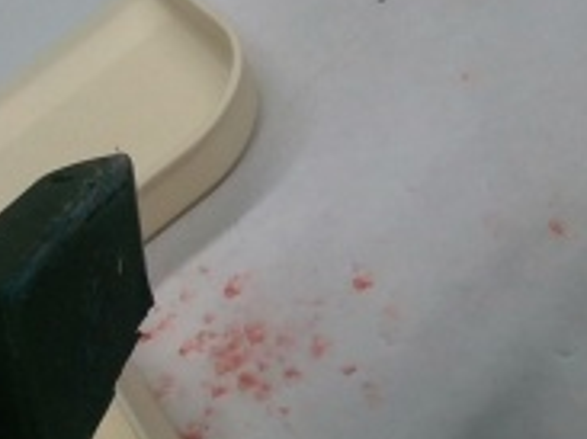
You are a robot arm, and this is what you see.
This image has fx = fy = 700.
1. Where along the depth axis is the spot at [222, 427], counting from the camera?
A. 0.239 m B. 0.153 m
B
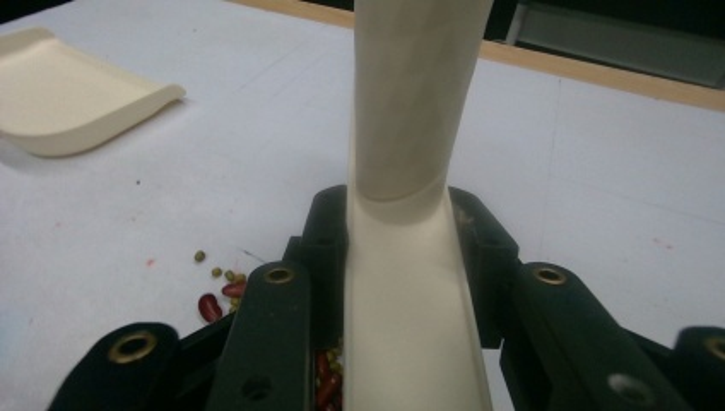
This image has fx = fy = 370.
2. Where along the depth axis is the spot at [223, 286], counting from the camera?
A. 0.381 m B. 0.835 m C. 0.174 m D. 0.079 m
C
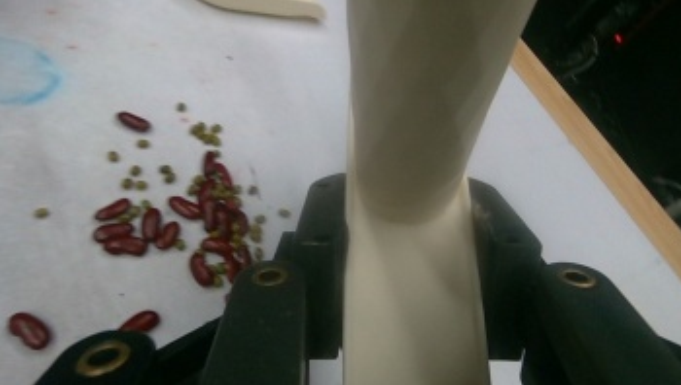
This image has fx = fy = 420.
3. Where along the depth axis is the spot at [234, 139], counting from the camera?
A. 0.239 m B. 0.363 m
A
